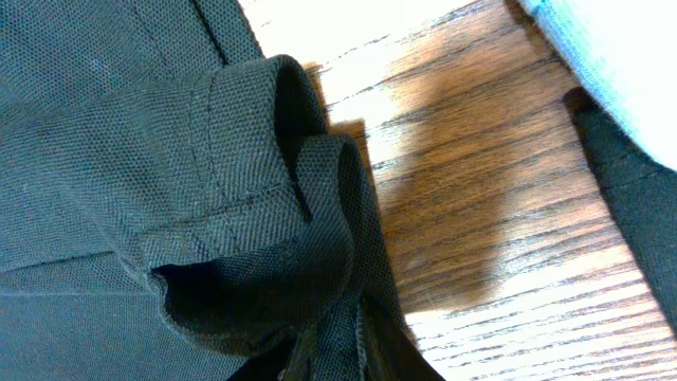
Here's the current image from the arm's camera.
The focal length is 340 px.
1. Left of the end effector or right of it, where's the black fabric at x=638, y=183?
Right.
